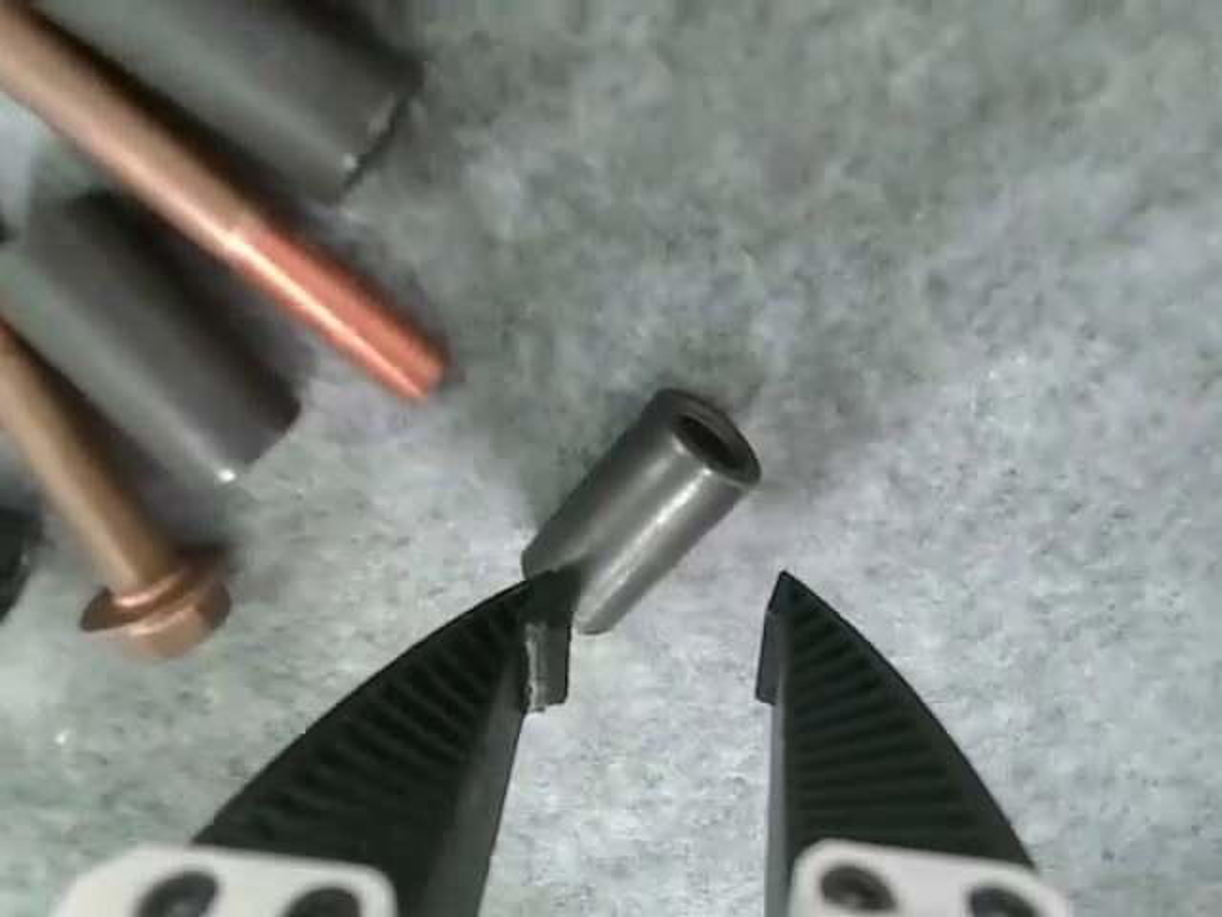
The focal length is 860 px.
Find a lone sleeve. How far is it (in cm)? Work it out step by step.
Pixel: (650, 505)
Edges: (575, 570), (729, 416)
Apparent span = √((729 − 575)² + (570 − 416)²) = 218 px
Real span ≈ 3.0 cm
Depth = focal length × real span ÷ apparent span = 860 × 3.0 ÷ 218 = 11.8 cm
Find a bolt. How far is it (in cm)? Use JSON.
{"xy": [212, 213], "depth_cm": 9.6}
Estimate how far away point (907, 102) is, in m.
0.105
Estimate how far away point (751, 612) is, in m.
0.143
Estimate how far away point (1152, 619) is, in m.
0.151
